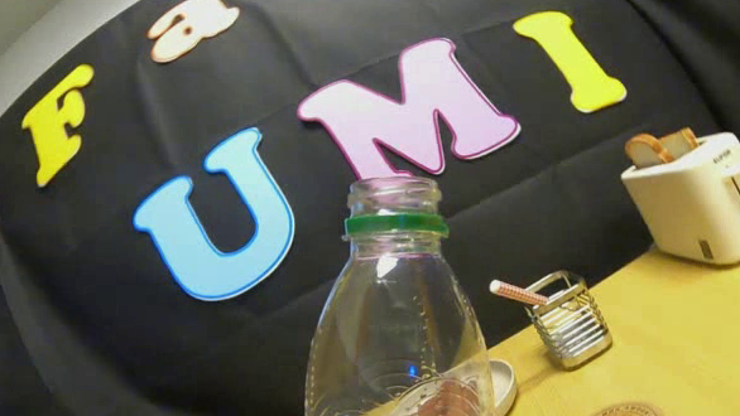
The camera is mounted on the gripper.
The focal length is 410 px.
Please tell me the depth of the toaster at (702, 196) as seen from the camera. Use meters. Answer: Maybe 0.384 meters.
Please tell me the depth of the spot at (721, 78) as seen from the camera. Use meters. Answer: Maybe 0.723 meters.
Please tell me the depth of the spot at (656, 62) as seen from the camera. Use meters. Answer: Maybe 0.792 meters.
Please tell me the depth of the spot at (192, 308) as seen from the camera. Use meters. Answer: Maybe 0.727 meters.
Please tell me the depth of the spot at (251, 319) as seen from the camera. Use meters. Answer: Maybe 0.711 meters.
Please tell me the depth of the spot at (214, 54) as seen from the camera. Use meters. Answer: Maybe 0.826 meters.
